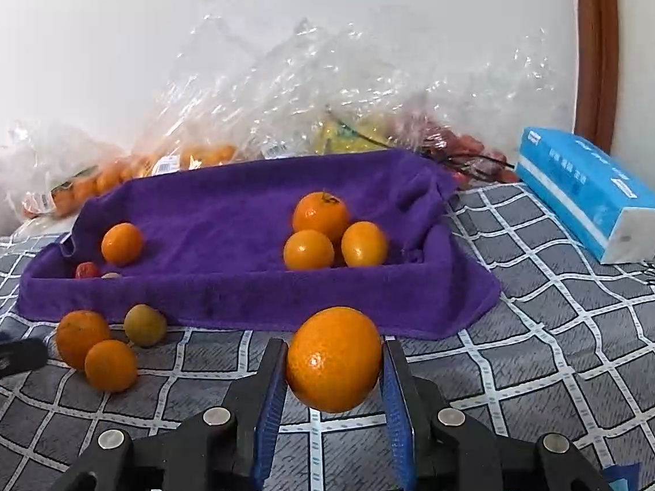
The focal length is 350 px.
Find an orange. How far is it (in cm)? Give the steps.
Location: (334, 352)
Opposite edges: (321, 410), (347, 307)
Span in pixels = sqrt((347 - 321)**2 + (410 - 307)**2) = 106 px
Real span ~ 3.5 cm
Distance = focal length * real span / span in pixels = 350 * 3.5 / 106 = 11.6 cm
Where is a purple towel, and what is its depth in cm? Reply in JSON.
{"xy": [217, 228], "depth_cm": 31.5}
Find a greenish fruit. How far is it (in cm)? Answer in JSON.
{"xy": [143, 324], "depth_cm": 19.4}
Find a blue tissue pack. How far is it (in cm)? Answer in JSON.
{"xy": [600, 202], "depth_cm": 21.3}
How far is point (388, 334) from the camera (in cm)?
19.7
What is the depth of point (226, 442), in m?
0.072
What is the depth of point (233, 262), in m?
0.268
